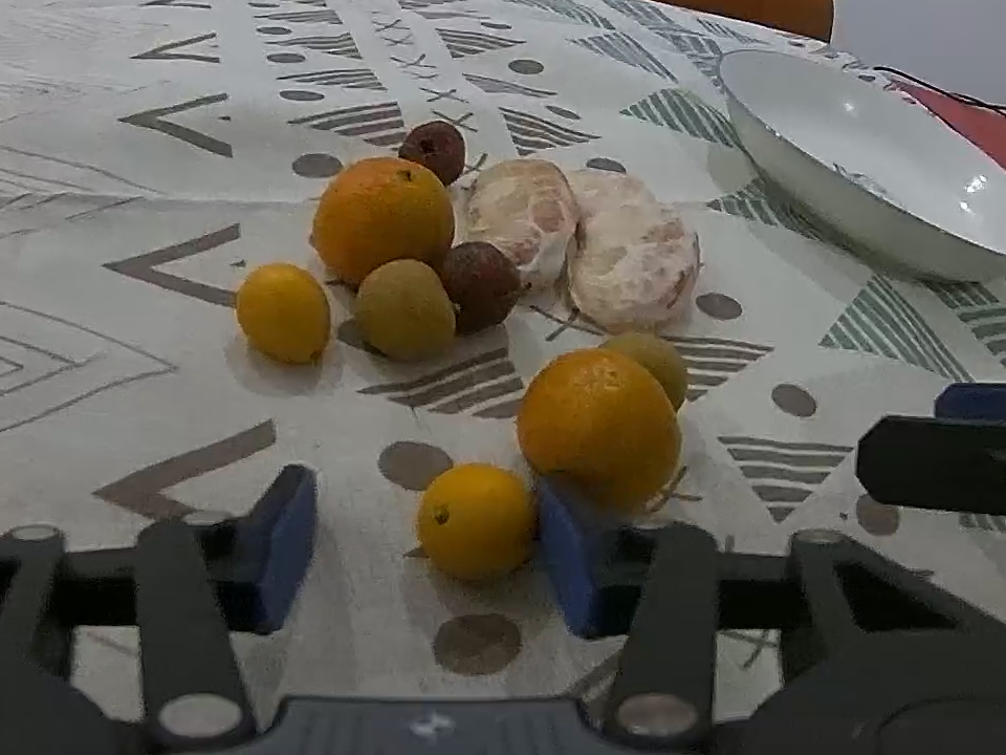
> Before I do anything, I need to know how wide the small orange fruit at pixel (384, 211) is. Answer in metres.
Around 0.041 metres.
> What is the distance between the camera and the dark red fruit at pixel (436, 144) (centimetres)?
Around 28.0 centimetres.
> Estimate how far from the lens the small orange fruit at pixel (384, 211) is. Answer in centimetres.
Around 21.7 centimetres.
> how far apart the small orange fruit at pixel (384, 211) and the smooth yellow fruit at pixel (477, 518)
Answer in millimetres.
Around 97 millimetres.
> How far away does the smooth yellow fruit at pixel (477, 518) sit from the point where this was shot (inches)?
Around 6.0 inches.
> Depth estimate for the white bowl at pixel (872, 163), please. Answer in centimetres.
Around 40.0 centimetres.
